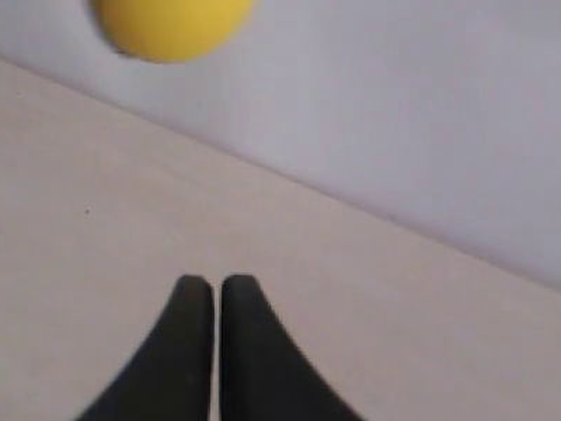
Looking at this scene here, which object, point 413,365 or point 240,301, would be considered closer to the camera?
point 240,301

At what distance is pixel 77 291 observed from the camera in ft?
1.432

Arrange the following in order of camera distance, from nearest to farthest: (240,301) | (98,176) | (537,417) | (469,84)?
(240,301) < (537,417) < (469,84) < (98,176)

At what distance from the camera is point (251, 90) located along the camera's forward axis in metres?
0.556

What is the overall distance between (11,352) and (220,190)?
0.213 metres

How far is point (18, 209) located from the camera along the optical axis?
0.494m

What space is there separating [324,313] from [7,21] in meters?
0.435

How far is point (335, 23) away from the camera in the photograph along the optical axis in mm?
495

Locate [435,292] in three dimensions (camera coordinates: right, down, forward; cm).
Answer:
(10.5, 5.5, 49.1)

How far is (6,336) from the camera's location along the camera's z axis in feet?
1.315

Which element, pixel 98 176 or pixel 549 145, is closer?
pixel 549 145

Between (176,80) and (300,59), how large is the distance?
0.124 m

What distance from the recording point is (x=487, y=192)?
1.642 ft

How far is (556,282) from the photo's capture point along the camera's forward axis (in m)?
0.508

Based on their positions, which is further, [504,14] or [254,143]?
[254,143]

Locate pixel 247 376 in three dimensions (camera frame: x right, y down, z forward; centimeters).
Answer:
(-0.4, 2.0, 8.6)

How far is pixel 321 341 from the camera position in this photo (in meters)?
0.434

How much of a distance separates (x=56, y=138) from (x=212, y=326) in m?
0.519

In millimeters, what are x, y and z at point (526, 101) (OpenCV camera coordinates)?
(159, -71, 458)

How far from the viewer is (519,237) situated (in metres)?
0.505

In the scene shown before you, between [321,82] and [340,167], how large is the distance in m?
0.070

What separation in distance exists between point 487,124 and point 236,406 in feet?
1.407

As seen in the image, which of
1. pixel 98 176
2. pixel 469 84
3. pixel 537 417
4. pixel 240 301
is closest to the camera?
pixel 240 301
